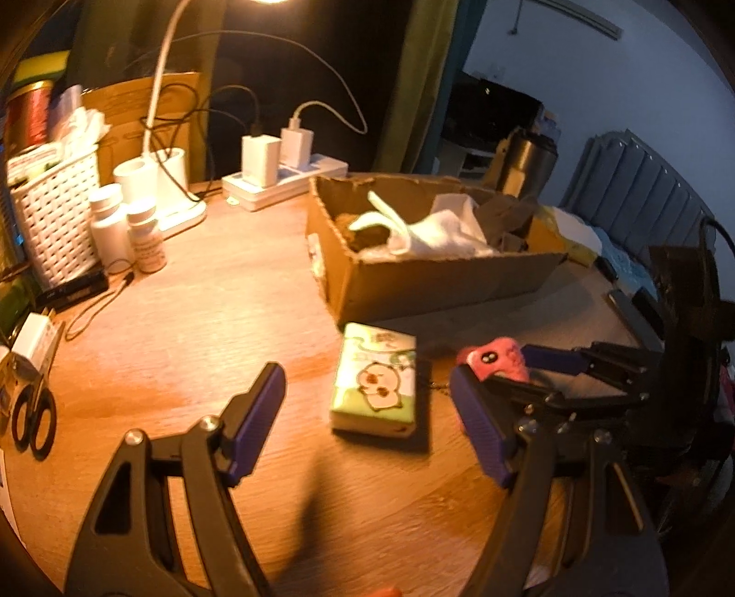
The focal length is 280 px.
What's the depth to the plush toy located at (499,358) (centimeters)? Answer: Depth: 16.3 centimeters.
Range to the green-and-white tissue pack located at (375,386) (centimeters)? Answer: I'd estimate 14.6 centimeters.
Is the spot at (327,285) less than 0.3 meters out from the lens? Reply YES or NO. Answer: YES
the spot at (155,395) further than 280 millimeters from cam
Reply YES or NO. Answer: NO
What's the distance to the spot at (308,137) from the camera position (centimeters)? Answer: The depth is 33.8 centimeters.
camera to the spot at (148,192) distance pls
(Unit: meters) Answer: It's roughly 0.217 meters from the lens.
